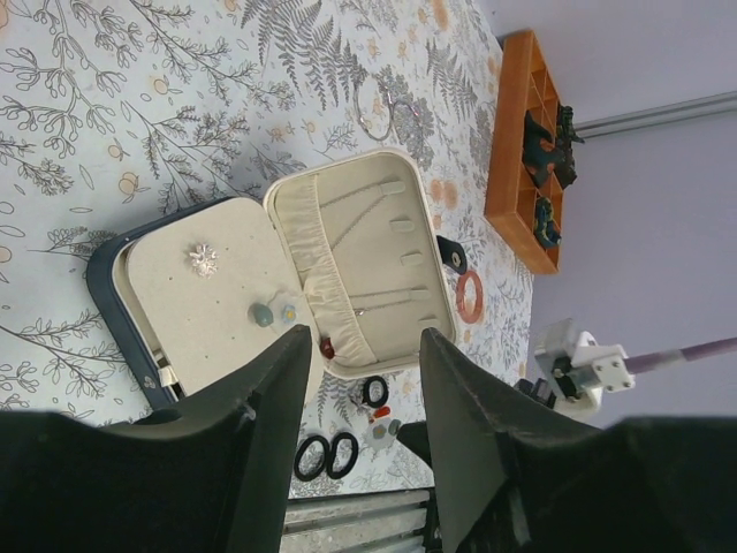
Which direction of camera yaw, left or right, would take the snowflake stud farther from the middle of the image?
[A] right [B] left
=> A
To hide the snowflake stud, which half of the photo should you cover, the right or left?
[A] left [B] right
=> A
